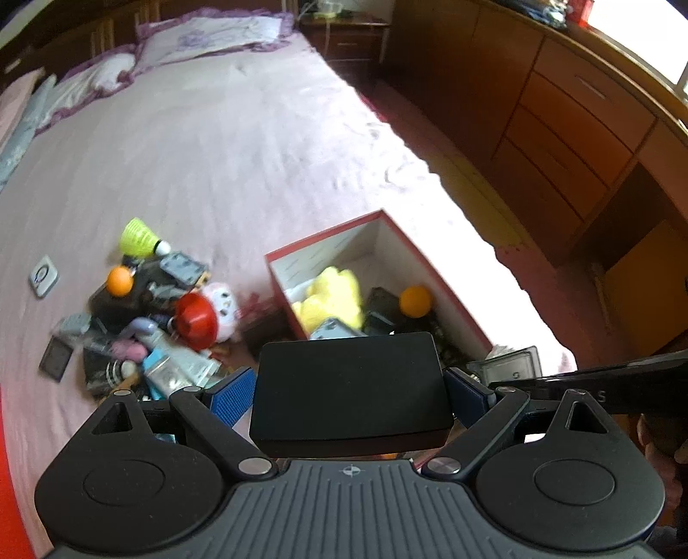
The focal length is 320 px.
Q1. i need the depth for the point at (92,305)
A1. 14.9 inches

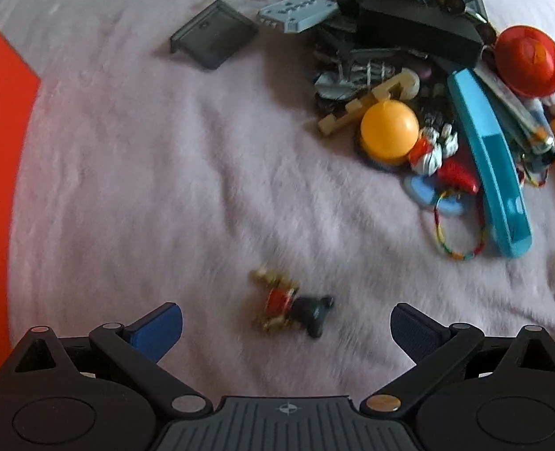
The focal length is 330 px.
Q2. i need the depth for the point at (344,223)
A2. 8.2 inches

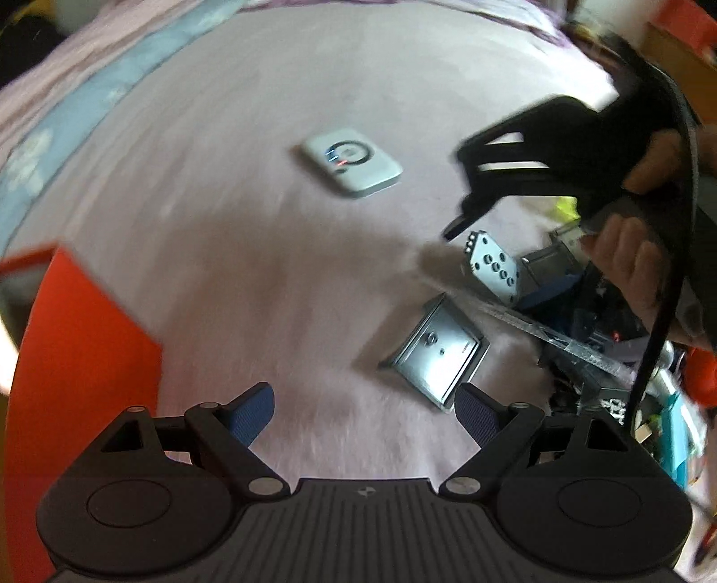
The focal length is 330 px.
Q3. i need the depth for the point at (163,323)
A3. 8.4 inches

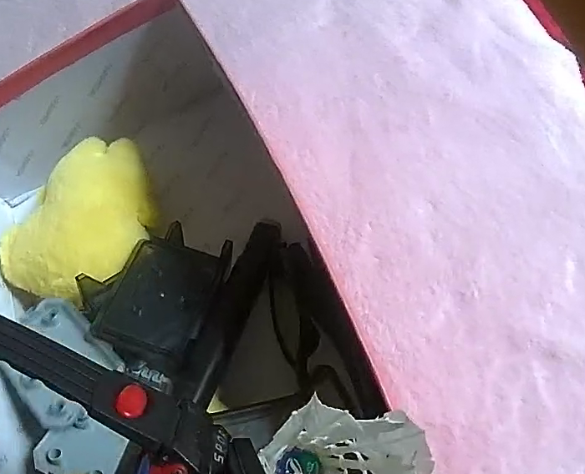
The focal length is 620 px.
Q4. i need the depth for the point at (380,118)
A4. 13.9 inches

